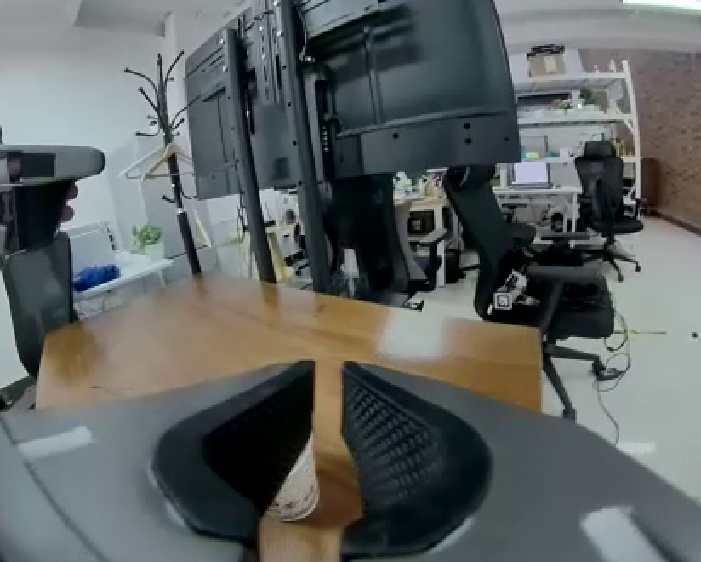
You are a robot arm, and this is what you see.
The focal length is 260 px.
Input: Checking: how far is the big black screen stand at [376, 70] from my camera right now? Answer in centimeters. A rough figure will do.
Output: 45 cm.
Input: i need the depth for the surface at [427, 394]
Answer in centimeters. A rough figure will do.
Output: 9 cm.
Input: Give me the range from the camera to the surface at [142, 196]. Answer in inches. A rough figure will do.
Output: 45 in.
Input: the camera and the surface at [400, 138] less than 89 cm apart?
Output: Yes.
